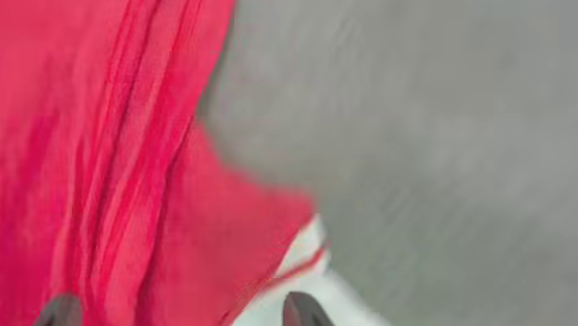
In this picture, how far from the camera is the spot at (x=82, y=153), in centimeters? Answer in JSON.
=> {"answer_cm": 17.6}
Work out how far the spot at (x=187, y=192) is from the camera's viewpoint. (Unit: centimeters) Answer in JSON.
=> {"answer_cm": 18.6}
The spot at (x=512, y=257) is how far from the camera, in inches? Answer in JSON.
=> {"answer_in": 8.2}
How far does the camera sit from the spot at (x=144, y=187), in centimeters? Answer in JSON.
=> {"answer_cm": 18.0}
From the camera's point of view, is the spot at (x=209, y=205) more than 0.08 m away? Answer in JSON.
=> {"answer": true}
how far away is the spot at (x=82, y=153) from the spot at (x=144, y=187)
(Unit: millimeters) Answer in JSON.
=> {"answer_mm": 26}
